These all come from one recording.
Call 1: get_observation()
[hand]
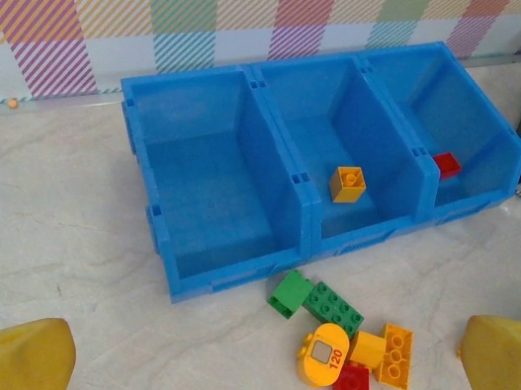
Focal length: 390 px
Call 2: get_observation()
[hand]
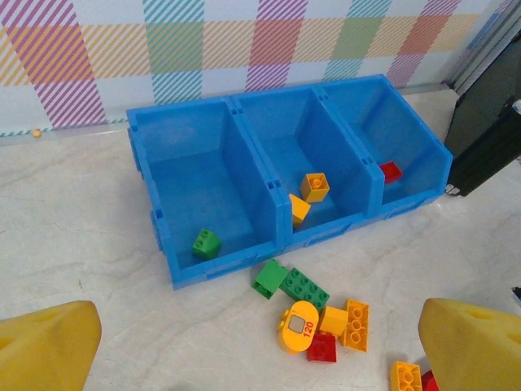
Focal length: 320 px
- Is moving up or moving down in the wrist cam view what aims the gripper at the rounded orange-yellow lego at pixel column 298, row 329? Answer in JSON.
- {"estimate": "down"}
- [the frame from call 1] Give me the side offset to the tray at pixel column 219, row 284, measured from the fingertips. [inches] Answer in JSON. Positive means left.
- {"left_in": 1.8}
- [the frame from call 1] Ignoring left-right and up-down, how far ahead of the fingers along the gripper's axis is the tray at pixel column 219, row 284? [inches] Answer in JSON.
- {"estimate_in": 10.3}
